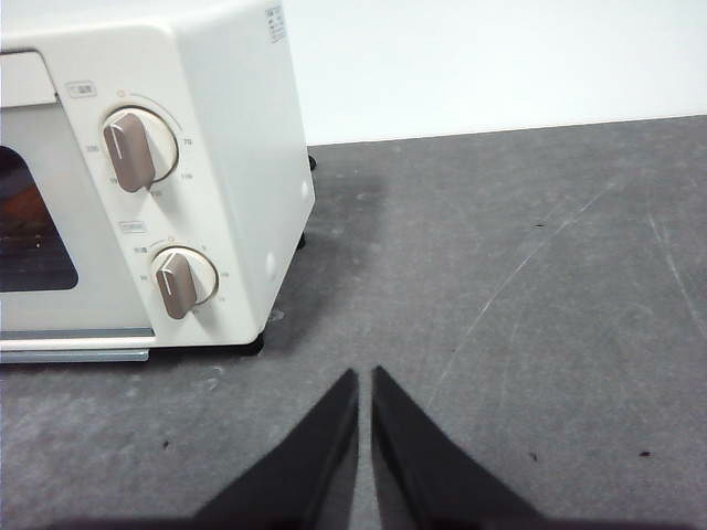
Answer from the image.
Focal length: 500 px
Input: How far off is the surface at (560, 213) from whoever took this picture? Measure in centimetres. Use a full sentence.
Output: From the lens, the surface at (560, 213) is about 46.4 centimetres away.
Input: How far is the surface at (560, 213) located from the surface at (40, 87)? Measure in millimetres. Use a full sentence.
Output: Measured in 3D, the distance from the surface at (560, 213) to the surface at (40, 87) is 408 millimetres.
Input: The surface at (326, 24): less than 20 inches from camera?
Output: No.
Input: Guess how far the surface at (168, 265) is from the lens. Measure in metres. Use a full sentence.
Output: In camera coordinates, the surface at (168, 265) has a depth of 0.260 metres.
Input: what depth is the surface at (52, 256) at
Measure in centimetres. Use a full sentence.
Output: The surface at (52, 256) is at a depth of 28.5 centimetres.
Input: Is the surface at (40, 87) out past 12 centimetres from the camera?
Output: Yes.
